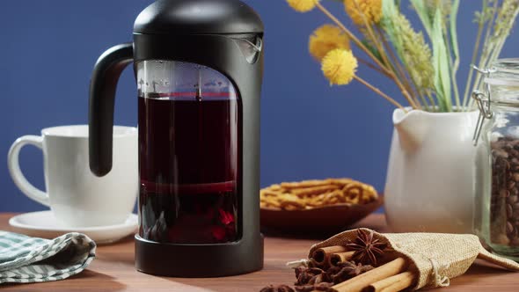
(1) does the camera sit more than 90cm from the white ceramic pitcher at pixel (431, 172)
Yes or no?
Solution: yes
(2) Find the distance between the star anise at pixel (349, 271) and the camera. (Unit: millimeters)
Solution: Somewhere near 986mm.
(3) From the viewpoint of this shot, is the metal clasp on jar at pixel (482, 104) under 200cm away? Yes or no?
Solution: yes
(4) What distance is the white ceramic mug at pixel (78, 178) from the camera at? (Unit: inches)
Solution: 45.5in from the camera.
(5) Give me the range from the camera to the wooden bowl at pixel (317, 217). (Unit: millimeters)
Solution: Depth: 1168mm.
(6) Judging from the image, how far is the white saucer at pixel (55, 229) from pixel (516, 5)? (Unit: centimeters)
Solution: approx 41.6cm
